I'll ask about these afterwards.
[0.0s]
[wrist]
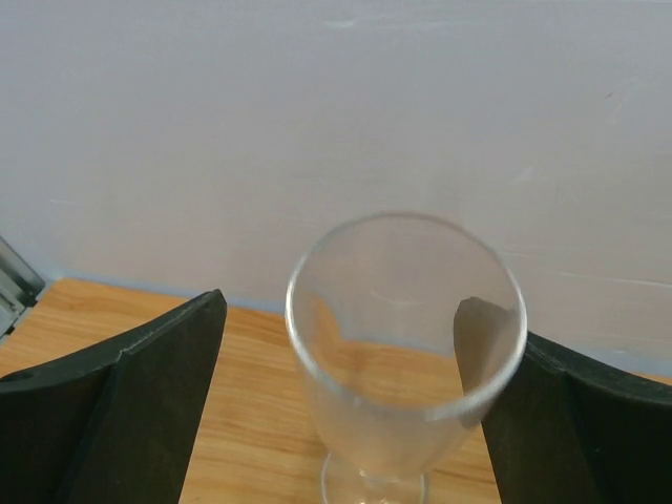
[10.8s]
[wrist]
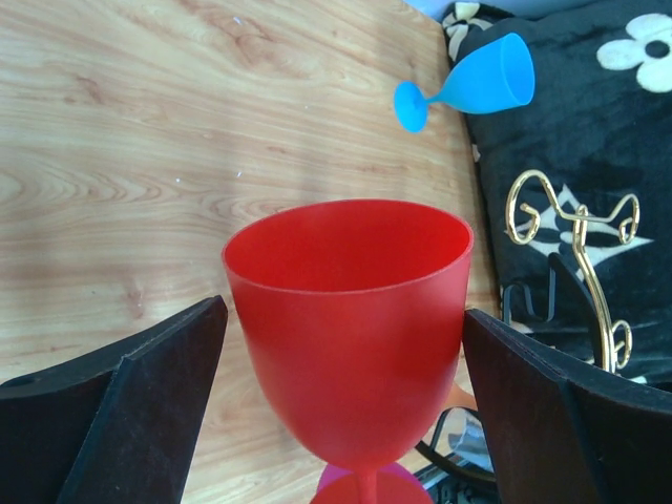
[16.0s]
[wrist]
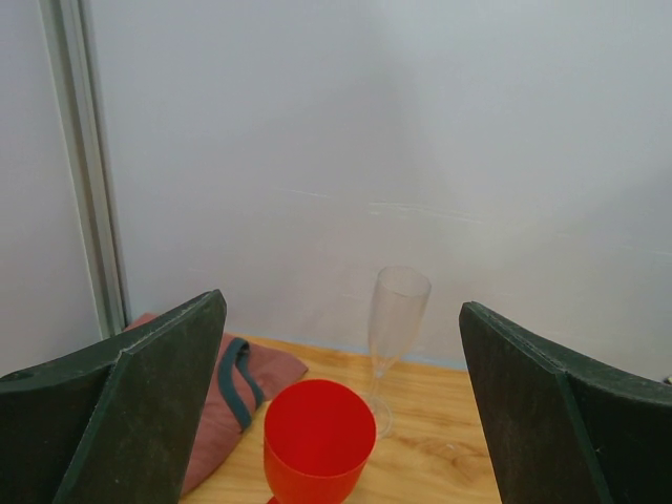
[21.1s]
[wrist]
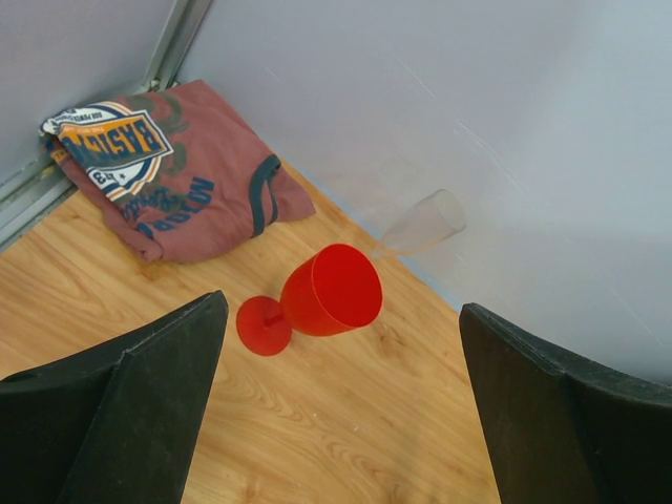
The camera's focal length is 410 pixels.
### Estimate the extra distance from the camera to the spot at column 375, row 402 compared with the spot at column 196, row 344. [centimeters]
44.0

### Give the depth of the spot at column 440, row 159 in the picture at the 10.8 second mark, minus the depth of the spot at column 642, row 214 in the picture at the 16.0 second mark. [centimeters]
17.9

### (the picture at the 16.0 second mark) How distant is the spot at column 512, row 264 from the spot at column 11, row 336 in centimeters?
57.1

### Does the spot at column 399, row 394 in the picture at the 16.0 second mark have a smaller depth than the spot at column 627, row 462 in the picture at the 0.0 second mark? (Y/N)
N.

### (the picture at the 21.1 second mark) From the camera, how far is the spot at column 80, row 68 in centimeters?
40.0

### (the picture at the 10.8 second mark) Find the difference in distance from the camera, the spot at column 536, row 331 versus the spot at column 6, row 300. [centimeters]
37.4

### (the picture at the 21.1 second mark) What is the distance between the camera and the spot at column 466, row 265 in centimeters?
68.4

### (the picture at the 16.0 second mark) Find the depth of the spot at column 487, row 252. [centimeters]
52.0

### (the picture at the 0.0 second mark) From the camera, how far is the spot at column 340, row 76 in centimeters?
18.7

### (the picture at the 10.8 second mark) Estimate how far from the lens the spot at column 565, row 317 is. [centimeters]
63.3

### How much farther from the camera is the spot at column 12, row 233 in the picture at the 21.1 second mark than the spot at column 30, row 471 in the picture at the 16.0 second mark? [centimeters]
31.8

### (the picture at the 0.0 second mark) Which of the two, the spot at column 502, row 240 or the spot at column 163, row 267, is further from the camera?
spot at column 163, row 267

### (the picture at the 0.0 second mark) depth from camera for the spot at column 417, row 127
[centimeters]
19.8

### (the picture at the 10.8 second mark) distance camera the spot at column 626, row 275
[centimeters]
57.0

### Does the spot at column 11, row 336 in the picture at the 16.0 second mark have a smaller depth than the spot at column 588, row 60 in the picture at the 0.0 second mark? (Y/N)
N.

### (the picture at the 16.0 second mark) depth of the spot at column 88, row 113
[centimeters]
43.5

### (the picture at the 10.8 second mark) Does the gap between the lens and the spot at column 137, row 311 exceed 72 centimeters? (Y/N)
N.

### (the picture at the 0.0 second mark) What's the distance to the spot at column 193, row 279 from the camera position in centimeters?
34.1

